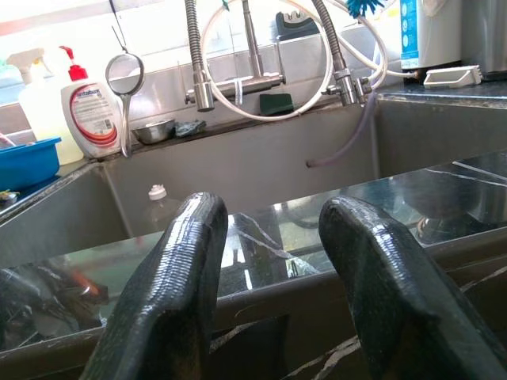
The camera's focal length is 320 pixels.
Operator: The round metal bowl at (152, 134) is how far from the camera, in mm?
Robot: Looks like 571 mm.
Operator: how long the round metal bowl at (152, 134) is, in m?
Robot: Roughly 0.071 m at its longest.
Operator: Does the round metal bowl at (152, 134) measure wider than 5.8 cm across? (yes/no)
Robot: no
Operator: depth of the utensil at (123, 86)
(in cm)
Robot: It's about 58.3 cm away.
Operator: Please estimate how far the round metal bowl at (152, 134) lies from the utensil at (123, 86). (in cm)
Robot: About 10.7 cm.
